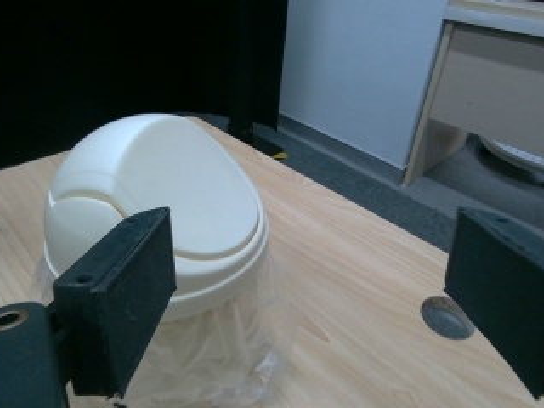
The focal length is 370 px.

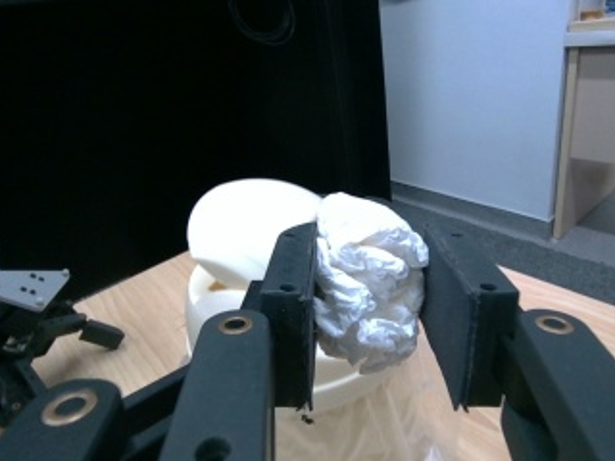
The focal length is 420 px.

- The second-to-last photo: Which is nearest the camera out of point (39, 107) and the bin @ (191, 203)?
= bin @ (191, 203)
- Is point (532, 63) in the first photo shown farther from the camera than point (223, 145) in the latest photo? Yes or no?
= No
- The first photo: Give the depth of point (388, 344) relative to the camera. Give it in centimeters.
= 31.9
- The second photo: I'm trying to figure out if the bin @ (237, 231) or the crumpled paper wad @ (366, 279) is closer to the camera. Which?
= crumpled paper wad
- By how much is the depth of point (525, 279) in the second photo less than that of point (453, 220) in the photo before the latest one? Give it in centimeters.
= 98.8
